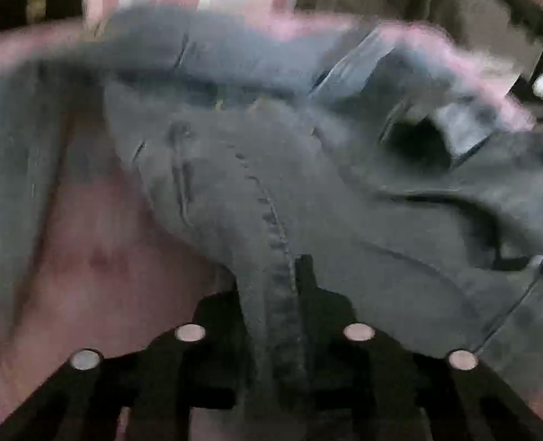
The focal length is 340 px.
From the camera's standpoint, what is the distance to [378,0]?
667 mm

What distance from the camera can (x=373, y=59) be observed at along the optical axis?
0.208 metres

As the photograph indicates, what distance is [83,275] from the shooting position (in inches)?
8.12

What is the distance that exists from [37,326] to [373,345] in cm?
20.7

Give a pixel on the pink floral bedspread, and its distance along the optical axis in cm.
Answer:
(76, 291), 19.9 cm

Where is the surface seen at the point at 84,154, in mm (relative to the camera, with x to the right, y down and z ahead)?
(-163, -54, 262)

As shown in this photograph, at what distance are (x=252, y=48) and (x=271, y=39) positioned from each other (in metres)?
0.013

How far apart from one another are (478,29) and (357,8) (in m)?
0.325

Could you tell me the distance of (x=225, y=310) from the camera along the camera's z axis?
0.091m

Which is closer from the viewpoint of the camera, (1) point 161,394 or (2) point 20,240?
(1) point 161,394

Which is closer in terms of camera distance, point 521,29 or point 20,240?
point 20,240

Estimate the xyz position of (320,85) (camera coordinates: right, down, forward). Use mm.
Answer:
(31, -85, 205)

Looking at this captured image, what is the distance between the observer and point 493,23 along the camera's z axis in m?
0.644

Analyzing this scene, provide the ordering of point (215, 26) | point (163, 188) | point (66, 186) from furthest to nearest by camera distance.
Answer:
point (66, 186)
point (215, 26)
point (163, 188)

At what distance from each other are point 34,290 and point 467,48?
0.909 meters

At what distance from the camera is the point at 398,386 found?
0.197 ft

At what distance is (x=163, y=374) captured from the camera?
0.065 metres

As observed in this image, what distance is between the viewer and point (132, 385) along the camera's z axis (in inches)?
2.63
